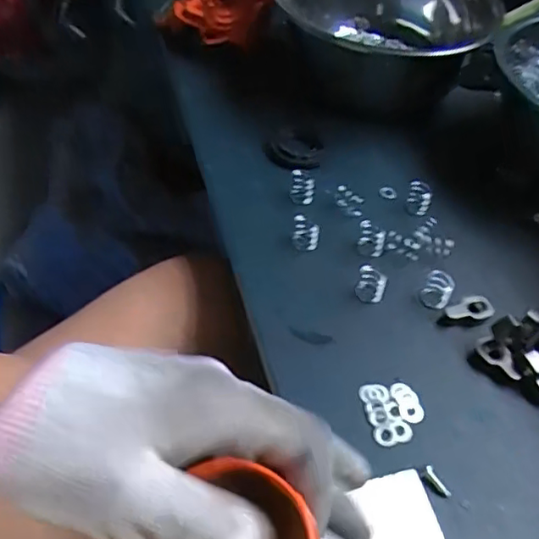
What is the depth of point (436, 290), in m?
0.356
